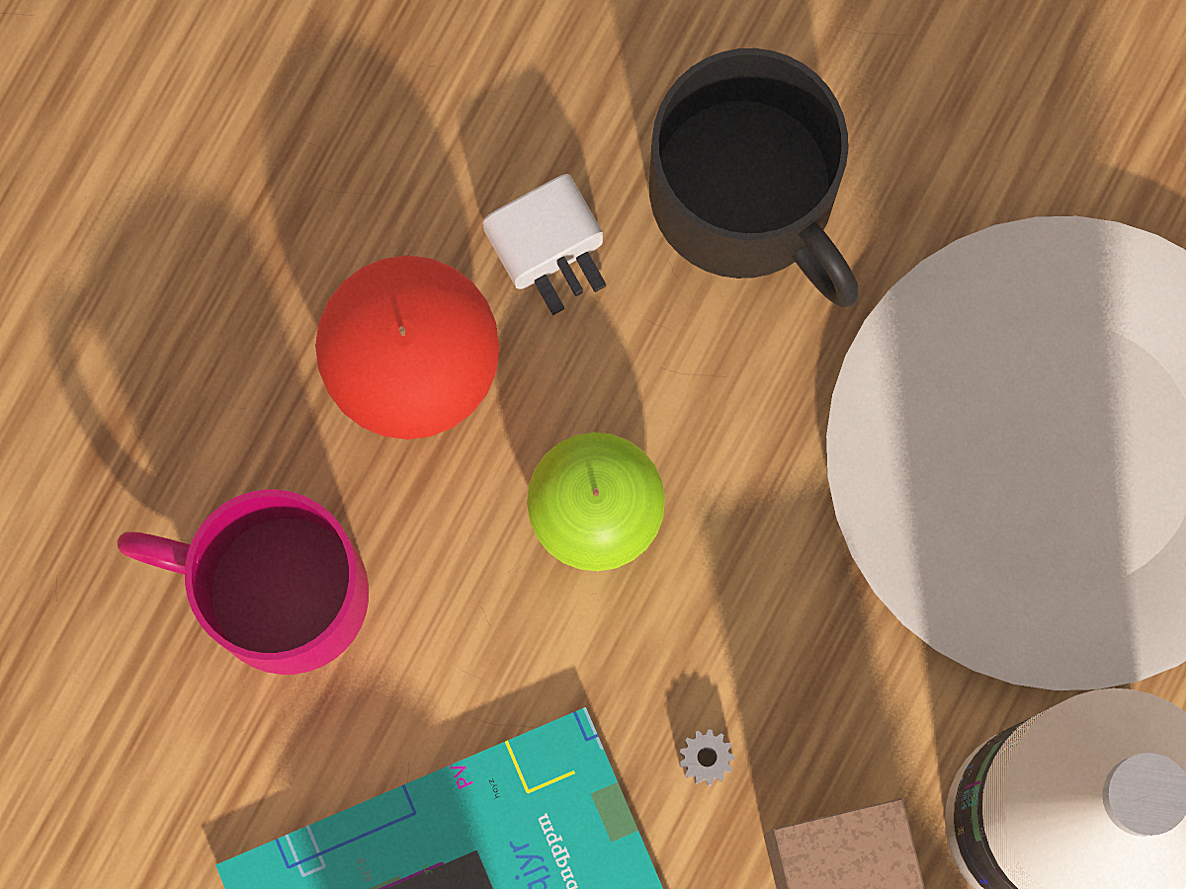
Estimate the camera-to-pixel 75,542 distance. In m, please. Around 1.60m.
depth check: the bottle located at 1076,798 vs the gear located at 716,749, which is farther The gear.
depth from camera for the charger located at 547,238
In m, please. Around 1.58m.
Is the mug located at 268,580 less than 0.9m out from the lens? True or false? False.
